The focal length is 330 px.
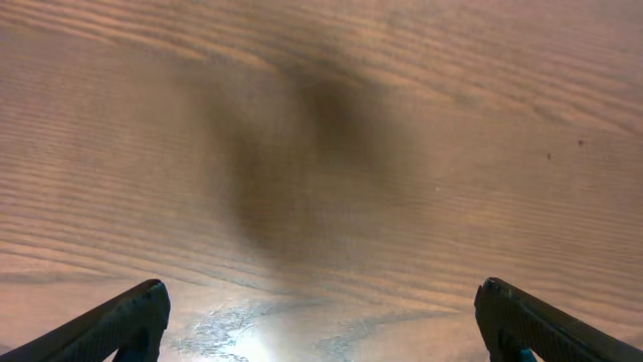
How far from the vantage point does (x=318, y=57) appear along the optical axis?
0.288 metres

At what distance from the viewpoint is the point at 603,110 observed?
31.7cm

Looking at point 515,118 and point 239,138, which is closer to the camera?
point 239,138

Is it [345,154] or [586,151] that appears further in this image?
[586,151]

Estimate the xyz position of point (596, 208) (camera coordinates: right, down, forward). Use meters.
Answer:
(0.249, 0.025, 0.295)

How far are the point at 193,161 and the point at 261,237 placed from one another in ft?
0.265

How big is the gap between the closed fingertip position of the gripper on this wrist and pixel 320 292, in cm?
16.2

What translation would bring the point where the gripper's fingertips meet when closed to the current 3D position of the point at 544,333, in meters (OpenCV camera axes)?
(0.048, -0.001, -0.026)

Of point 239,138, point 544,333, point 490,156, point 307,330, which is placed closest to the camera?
point 544,333

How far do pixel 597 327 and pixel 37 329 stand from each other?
43.0 cm

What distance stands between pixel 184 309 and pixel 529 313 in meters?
0.227

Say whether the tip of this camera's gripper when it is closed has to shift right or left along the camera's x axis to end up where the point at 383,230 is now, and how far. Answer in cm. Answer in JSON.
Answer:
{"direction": "right", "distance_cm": 4.9}

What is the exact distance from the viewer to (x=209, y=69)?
0.273 meters

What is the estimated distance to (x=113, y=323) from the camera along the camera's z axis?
70 millimetres

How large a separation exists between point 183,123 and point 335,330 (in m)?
0.201

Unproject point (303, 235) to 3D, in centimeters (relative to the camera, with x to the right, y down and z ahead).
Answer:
(-1.6, 4.2, 25.6)

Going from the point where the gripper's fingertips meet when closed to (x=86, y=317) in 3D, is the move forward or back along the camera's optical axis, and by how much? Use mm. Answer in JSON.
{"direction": "back", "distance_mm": 28}

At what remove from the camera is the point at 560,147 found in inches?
11.91

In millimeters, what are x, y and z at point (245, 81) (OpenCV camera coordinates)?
(-66, -84, 275)

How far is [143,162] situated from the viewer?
9.89 inches

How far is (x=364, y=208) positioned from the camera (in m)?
0.266

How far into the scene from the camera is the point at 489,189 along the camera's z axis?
285 mm

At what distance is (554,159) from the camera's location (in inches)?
11.78

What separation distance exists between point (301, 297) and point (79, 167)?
195 millimetres

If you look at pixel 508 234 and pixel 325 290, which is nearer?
pixel 325 290

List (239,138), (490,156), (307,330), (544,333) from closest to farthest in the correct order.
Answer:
1. (544,333)
2. (307,330)
3. (239,138)
4. (490,156)

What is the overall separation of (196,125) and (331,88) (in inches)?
4.58
